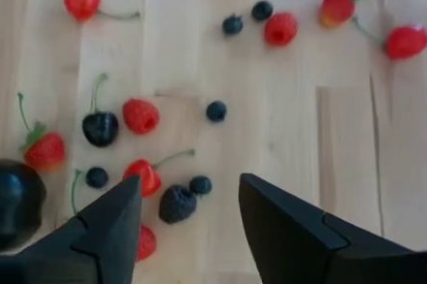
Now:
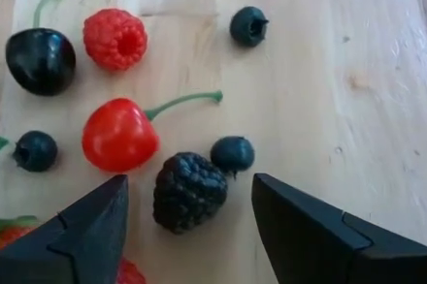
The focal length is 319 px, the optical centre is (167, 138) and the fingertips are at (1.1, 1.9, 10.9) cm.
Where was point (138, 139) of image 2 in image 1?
[151, 182]
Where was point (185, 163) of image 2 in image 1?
[176, 193]
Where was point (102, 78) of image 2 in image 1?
[131, 136]
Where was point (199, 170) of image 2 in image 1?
[183, 197]
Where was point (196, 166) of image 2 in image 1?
[182, 194]
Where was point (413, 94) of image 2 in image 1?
[302, 156]
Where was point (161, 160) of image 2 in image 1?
[163, 189]
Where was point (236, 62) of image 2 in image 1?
[208, 129]
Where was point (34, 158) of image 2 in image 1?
[97, 183]
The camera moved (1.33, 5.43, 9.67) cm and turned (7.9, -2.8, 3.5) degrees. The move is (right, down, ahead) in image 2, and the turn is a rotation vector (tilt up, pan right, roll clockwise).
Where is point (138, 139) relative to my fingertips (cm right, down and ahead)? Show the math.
Same point in image 1: (151, 182)
Lens distortion: small
With the camera's turn undone = (151, 182) rotated by (-7.9, 2.8, -3.5) degrees = (171, 228)
Parallax in y = 228 - 139 = 89 px
Pixels from centre = 228 - 138 = 90 px
Depth = (focal length * move down - pixels from centre * move ahead) / parallax = (319 * 5.43 - 90 * 9.67) / 89 = (1732.17 - 870.3) / 89 = 861.87 / 89 = 9.7 cm
Right of the camera = (x - centre x) * depth / focal length = (138 - 167) * 9.7 / 319 = -0.9 cm
Down from the camera = (y - centre y) * depth / focal length = (139 - 138) * 9.7 / 319 = 0.0 cm
Offset = (right, down, depth) - fingertips = (-0.9, 0.0, 9.7) - (1.1, 1.9, 10.9) = (-2.0, -1.9, -1.2) cm
Between the fingers? no
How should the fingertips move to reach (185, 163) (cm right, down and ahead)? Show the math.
Same point in image 1: (176, 193)
Lens distortion: small
With the camera's turn undone = (176, 193) rotated by (-7.9, 2.8, -3.5) degrees = (197, 239)
Parallax in y = 239 - 163 = 76 px
Pixels from centre = 239 - 138 = 101 px
Depth = (focal length * move down - pixels from centre * move ahead) / parallax = (319 * 5.43 - 101 * 9.67) / 76 = (1732.17 - 976.67) / 76 = 755.5 / 76 = 9.9 cm
Right of the camera = (x - centre x) * depth / focal length = (185 - 167) * 9.9 / 319 = 0.6 cm
Down from the camera = (y - centre y) * depth / focal length = (163 - 138) * 9.9 / 319 = 0.8 cm
Offset = (right, down, depth) - fingertips = (0.6, 0.8, 9.9) - (1.1, 1.9, 10.9) = (-0.5, -1.1, -1.0) cm
Between the fingers? maybe
